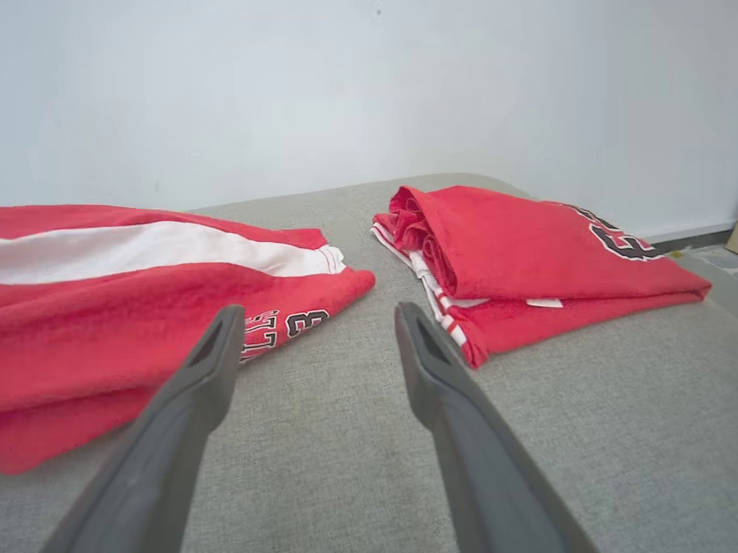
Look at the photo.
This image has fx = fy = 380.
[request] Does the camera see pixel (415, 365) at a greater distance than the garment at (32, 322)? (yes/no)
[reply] no
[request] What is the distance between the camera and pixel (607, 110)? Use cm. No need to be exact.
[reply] 73 cm
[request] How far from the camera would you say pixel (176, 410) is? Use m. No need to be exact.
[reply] 0.07 m
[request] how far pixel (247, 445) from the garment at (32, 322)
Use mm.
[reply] 123 mm
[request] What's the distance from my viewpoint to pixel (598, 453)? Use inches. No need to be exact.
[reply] 7 in
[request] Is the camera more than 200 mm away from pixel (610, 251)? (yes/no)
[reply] yes
